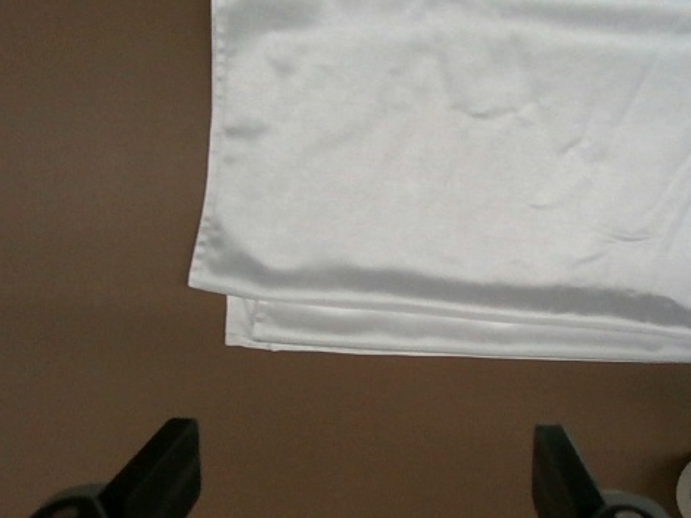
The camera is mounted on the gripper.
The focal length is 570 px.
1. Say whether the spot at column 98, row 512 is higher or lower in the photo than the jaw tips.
lower
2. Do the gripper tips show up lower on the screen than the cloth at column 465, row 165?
yes
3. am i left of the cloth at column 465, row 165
yes
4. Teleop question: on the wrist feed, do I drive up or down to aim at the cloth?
up
